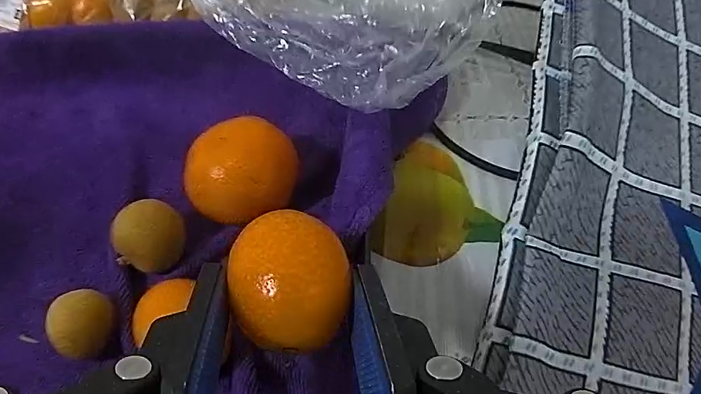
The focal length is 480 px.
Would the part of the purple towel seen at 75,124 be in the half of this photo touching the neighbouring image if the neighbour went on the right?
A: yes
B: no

B

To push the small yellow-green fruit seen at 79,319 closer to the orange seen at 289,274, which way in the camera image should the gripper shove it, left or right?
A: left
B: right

B

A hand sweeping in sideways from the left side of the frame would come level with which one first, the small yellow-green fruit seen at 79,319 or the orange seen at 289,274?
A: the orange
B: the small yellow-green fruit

B

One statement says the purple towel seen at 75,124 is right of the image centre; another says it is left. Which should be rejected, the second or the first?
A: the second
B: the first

B

